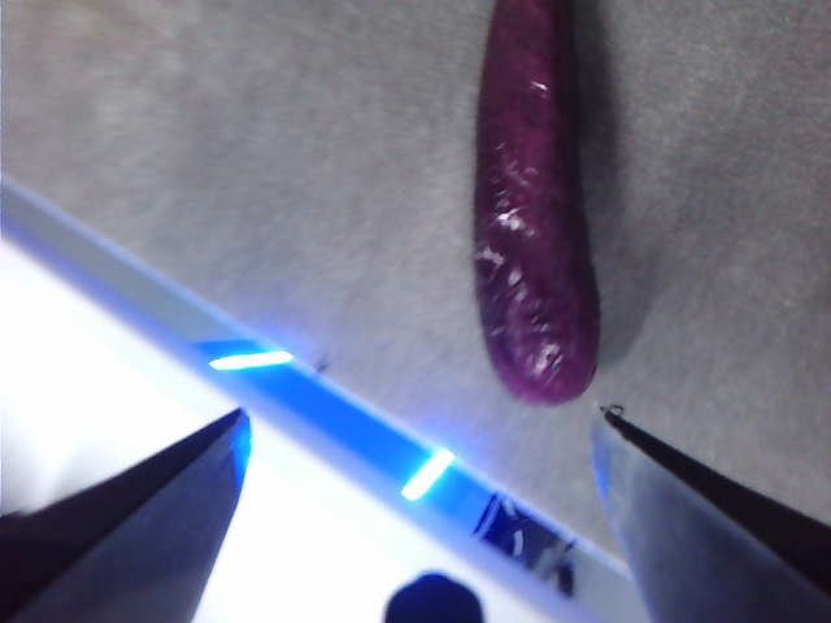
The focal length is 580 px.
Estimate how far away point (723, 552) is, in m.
0.083
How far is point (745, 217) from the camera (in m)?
0.197
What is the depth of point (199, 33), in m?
0.265
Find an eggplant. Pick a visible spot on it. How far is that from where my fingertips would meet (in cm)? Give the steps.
Where the fingertips would meet: pixel (430, 450), depth ≈ 12.3 cm
Eggplant: pixel (535, 273), depth ≈ 18.2 cm
Ahead = object depth − fingertip depth = 18.2 − 12.3 = 5.9 cm
Right of the fingertips ≈ 3.3 cm
Down from the fingertips ≈ -4.1 cm
Total distance = √(ahead² + right² + down²) = √(5.9² + 3.3² + (-4.1)²) = 7.9 cm
